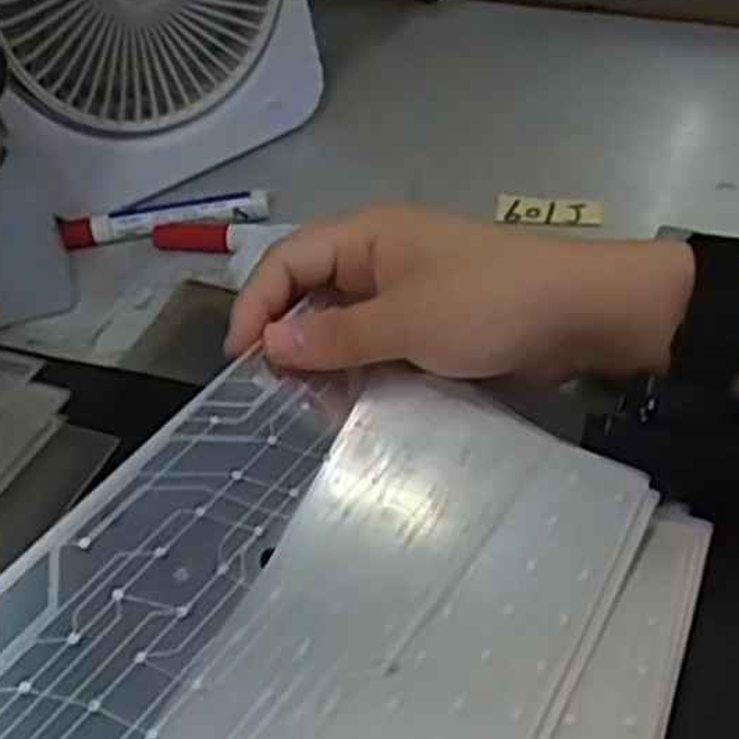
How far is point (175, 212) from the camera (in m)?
0.55
